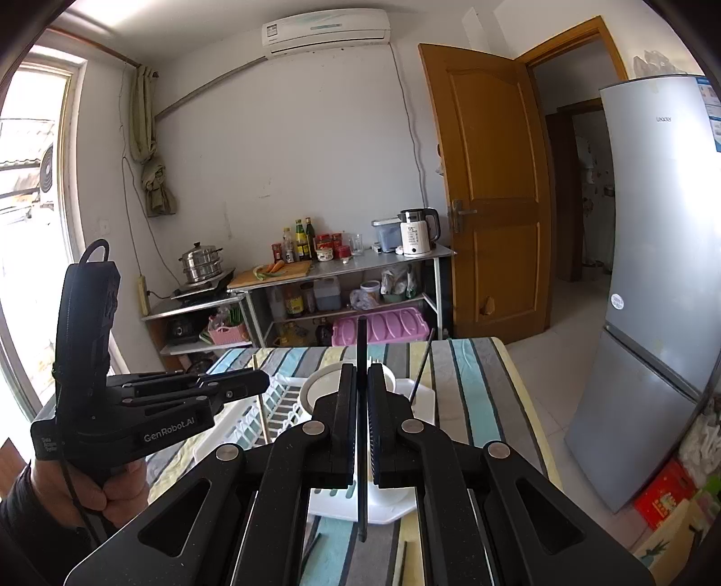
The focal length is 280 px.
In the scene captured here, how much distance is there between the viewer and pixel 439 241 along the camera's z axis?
1.526 meters

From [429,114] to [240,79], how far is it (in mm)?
1326

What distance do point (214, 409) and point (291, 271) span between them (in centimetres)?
136.9

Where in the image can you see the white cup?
[392, 496]

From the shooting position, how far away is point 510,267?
1.537 m

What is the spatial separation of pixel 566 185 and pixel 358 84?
7.696 feet

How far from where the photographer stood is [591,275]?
95.29 inches

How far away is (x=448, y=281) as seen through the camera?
1.575 m

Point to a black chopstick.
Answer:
(362,496)

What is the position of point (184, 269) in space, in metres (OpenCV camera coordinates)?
(-1.049, -0.201, 1.433)

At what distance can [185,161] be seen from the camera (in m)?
1.470

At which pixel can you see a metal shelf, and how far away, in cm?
(343,265), 146.3 cm

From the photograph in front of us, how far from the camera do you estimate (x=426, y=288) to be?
1.747 meters

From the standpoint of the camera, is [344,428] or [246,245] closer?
[344,428]

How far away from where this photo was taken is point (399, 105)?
1.472m

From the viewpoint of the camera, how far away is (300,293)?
1732 mm

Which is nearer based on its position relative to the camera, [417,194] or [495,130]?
[495,130]

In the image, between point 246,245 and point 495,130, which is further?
point 246,245

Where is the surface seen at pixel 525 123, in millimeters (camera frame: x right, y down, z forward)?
(1030, -1105, 1212)

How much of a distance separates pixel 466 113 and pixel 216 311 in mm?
1838
